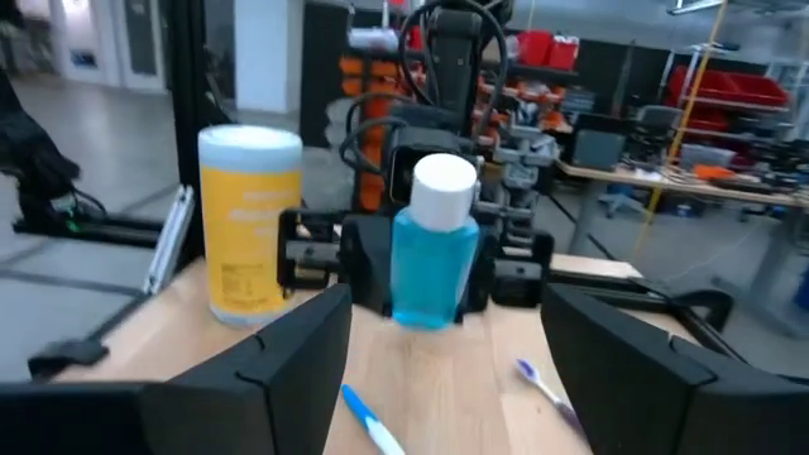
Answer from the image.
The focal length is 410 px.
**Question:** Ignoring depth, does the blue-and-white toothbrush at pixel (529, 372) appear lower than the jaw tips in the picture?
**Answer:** Yes.

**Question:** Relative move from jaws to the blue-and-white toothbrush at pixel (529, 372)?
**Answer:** 12 cm right, 25 cm down and 27 cm forward.

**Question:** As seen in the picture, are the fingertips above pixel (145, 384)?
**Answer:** Yes.

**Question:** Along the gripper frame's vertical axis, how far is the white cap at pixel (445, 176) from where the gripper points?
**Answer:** 2 cm up.

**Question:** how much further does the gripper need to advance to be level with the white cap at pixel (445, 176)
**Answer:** 5 cm.

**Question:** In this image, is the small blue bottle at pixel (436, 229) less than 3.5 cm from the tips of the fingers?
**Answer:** No.

